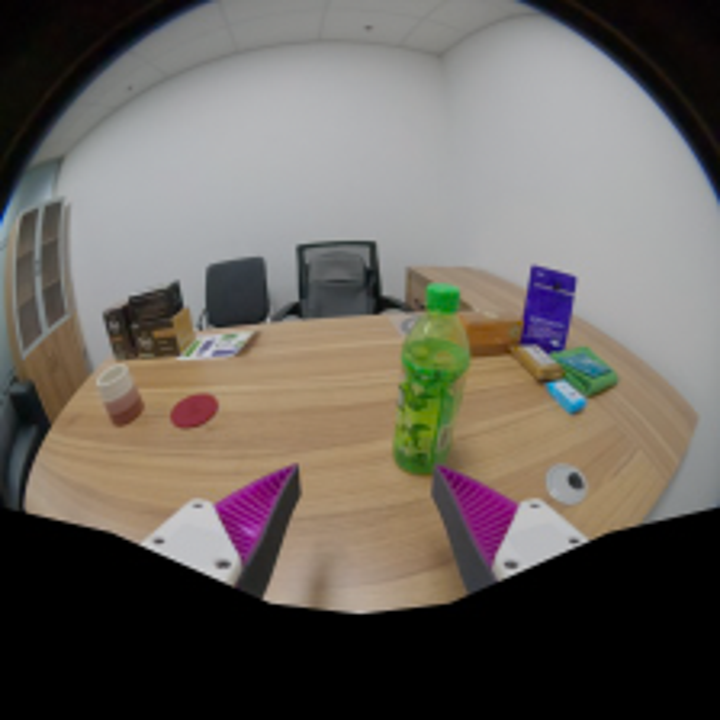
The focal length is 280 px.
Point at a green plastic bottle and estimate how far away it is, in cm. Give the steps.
Location: (435, 355)
Edge pixels: (403, 376), (461, 382)
Span in the image = √((461 - 403)² + (382 - 376)²) = 58 px
Actual span ≈ 4.6 cm
Distance from the camera = focal length · actual span / span in the image = 280 · 4.6 / 58 = 22.2 cm
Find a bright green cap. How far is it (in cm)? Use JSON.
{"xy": [441, 297], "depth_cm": 19.6}
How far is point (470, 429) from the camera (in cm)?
32.2
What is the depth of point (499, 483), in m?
0.24
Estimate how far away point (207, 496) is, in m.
0.23
